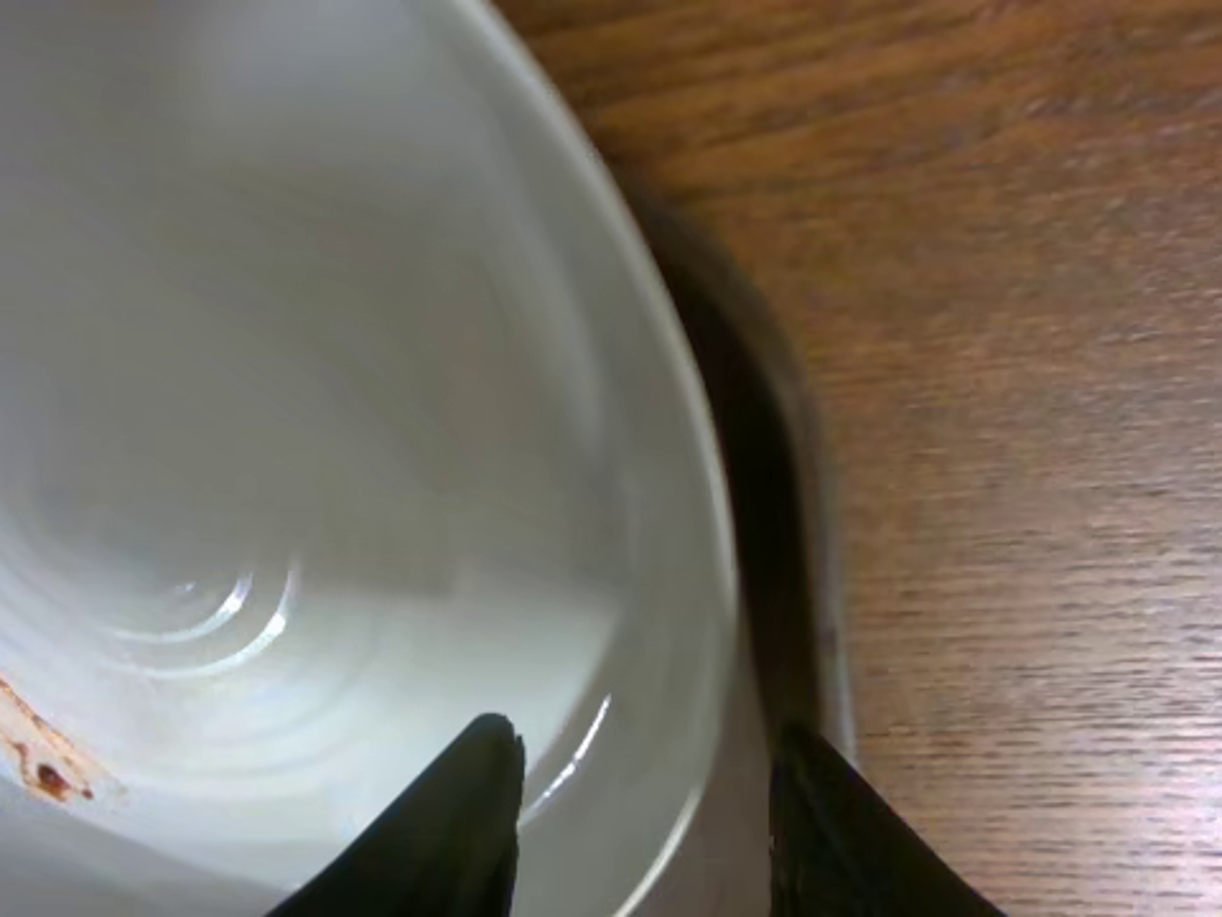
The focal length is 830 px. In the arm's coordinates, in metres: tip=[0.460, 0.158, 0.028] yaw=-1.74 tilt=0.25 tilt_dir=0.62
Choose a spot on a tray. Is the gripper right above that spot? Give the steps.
Tray: pixel (785, 587)
Spot straight below the gripper: (670, 648)
Error right in the image: about 0.016 m
Error up in the image: about 0.010 m
Image right, in the arm's axes = (cos(yaw), sin(yaw)) = (cos(-1.74), sin(-1.74)) = (-0.168, -0.986)
Image up, in the arm's axes = (-sin(yaw), cos(yaw)) = (0.986, -0.168)
Move = error right * image right + error up * image up = 0.016 * (-0.168, -0.986) + 0.010 * (0.986, -0.168) = (0.007, -0.017) m
Target = tip + move = (0.460, 0.158) + (0.007, -0.017) = (0.467, 0.141) m
Distance to move = sqrt(0.007^2 + (-0.017)^2) = 0.018 m
Lined up (within 0.02 m)? 0.018 < 0.02, so yes
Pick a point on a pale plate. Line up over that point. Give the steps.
Pale plate: pixel (215, 434)
Spot straight below the gripper: (670, 648)
Error right in the image: about -0.074 m
Error up in the image: about 0.028 m
Image right, in the arm's axes = (cos(yaw), sin(yaw)) = (cos(-1.74), sin(-1.74)) = (-0.168, -0.986)
Image up, in the arm's axes = (-sin(yaw), cos(yaw)) = (0.986, -0.168)
Move = error right * image right + error up * image up = -0.074 * (-0.168, -0.986) + 0.028 * (0.986, -0.168) = (0.040, 0.068) m
Target = tip + move = (0.460, 0.158) + (0.040, 0.068) = (0.500, 0.226) m
Distance to move = sqrt(0.040^2 + 0.068^2) = 0.079 m
Lined up to begin with (within 0.02 m)? 0.079 >= 0.02, so no
